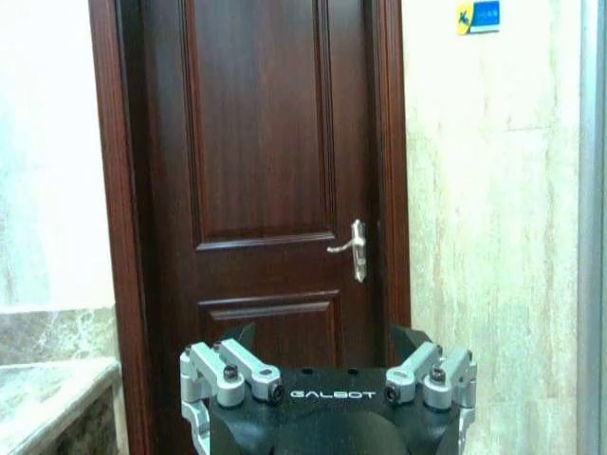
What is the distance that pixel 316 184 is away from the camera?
3.123 ft

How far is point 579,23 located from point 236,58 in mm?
970

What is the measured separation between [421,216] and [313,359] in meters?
0.461

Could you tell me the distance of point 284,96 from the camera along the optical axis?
942 millimetres

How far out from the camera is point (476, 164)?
0.861 metres

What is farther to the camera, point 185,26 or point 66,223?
point 185,26

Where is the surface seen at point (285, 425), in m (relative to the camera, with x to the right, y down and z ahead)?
(-0.008, 0.055, 0.115)

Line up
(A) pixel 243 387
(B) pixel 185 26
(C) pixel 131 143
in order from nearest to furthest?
(A) pixel 243 387
(C) pixel 131 143
(B) pixel 185 26

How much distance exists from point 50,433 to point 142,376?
0.243m

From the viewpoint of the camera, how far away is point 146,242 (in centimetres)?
88.9

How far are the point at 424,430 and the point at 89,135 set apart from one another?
1.010m

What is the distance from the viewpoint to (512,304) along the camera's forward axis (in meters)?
0.873

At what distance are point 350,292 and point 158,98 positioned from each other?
0.733m

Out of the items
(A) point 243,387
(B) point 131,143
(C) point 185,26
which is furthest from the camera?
(C) point 185,26

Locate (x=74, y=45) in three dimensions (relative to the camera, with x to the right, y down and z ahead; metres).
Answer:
(-0.635, -0.381, 0.843)

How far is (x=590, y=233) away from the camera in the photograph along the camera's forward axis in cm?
84.5

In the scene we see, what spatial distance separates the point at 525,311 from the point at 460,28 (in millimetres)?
625

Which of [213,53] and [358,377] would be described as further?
[213,53]

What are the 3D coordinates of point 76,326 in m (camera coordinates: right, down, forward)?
(-0.632, 0.197, 0.844)

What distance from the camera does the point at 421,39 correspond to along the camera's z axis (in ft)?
2.786

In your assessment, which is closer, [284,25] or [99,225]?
[99,225]

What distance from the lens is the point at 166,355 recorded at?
0.955m

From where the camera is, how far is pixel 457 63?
2.797 feet
